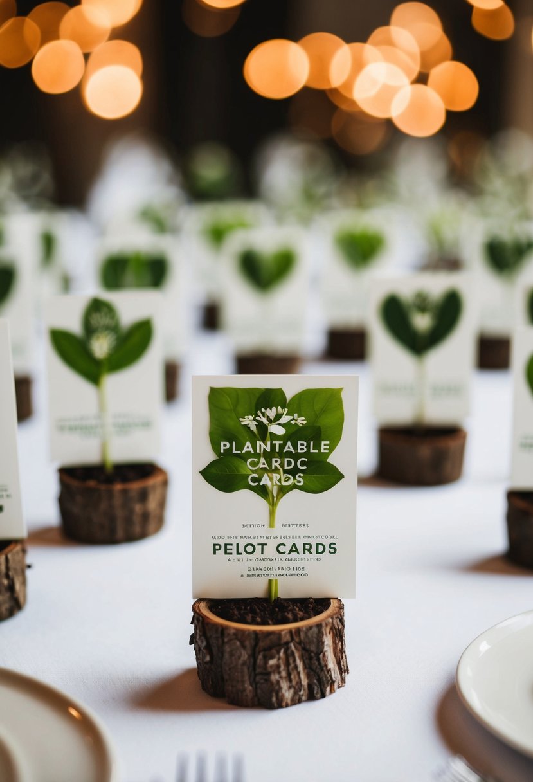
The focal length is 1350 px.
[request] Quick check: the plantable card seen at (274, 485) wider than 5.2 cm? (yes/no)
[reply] Yes.
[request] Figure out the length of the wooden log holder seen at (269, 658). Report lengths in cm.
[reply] It's about 5.9 cm long.
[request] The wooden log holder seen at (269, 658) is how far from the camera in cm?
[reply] Somewhere near 52.1 cm.
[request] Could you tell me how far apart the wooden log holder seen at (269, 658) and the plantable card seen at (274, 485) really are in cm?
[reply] Roughly 6.9 cm in a straight line.
